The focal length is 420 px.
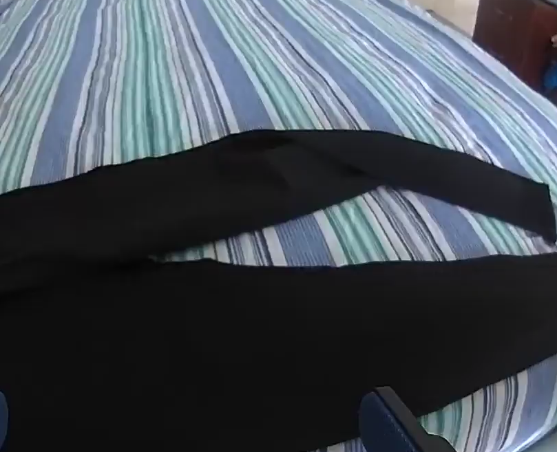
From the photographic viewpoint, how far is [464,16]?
3123 millimetres

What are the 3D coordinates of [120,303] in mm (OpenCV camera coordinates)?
(-155, 76, 394)

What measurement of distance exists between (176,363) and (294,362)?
0.340 ft

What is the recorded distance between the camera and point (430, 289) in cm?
43.1

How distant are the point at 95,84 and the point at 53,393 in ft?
2.058

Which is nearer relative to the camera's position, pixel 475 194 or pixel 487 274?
pixel 487 274

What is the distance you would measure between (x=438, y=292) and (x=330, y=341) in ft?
0.451

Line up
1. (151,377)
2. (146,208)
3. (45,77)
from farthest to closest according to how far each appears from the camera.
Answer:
(45,77) → (146,208) → (151,377)

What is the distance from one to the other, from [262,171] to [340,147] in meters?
0.125

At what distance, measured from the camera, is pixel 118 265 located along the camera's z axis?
0.432 metres

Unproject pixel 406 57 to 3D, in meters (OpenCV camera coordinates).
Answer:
(0.306, -0.381, 0.891)

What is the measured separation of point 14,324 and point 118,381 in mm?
138

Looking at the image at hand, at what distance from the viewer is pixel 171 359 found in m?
0.353

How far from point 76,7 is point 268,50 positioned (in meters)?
0.801

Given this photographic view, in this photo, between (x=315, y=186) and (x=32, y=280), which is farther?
(x=315, y=186)

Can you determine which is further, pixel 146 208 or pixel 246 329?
pixel 146 208

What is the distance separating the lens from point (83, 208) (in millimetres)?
491

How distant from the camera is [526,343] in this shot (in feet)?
1.246

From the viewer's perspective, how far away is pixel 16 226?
459 mm

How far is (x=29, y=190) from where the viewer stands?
514 mm

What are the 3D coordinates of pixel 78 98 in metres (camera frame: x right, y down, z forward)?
(-0.358, -0.247, 0.705)

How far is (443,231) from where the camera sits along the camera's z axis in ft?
1.685

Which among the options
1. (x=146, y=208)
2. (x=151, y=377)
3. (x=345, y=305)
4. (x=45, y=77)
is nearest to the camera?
(x=151, y=377)
